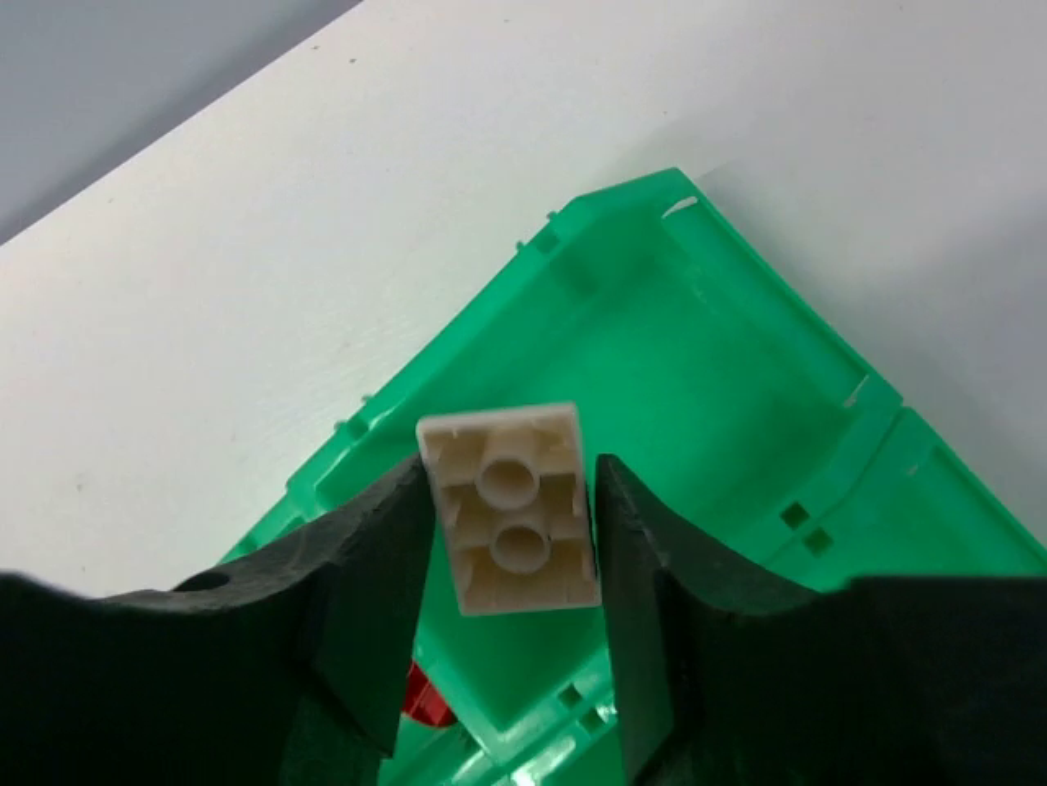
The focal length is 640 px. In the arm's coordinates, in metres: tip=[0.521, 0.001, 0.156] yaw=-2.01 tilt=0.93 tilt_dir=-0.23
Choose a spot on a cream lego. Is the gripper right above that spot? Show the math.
Cream lego: pixel (507, 508)
Going straight down, the gripper lands at: (513, 469)
Gap right in the image ≈ 0.002 m
Gap up in the image ≈ -0.007 m
Image right, in the arm's axes = (cos(yaw), sin(yaw)) = (cos(-2.01), sin(-2.01)) = (-0.425, -0.905)
Image up, in the arm's axes = (-sin(yaw), cos(yaw)) = (0.905, -0.425)
Move = gap right * image right + gap up * image up = 0.002 * (-0.425, -0.905) + (-0.007) * (0.905, -0.425) = (-0.007, 0.001) m
Target = tip + move = (0.521, 0.001) + (-0.007, 0.001) = (0.514, 0.002) m
Length of the move = sqrt((-0.007)^2 + 0.001^2) = 0.007 m
Lined up (within 0.02 m)? 0.007 < 0.02, so yes
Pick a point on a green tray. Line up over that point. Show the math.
Green tray: pixel (718, 377)
Going straight down, the gripper lands at: (513, 469)
Gap right in the image ≈ 0.045 m
Gap up in the image ≈ 0.028 m
Image right, in the arm's axes = (cos(yaw), sin(yaw)) = (cos(-2.01), sin(-2.01)) = (-0.425, -0.905)
Image up, in the arm's axes = (-sin(yaw), cos(yaw)) = (0.905, -0.425)
Move = gap right * image right + gap up * image up = 0.045 * (-0.425, -0.905) + 0.028 * (0.905, -0.425) = (0.006, -0.053) m
Target = tip + move = (0.521, 0.001) + (0.006, -0.053) = (0.527, -0.052) m
Length of the move = sqrt(0.006^2 + (-0.053)^2) = 0.053 m
Lined up before moving (within 0.02 m)? 0.053 >= 0.02, so no
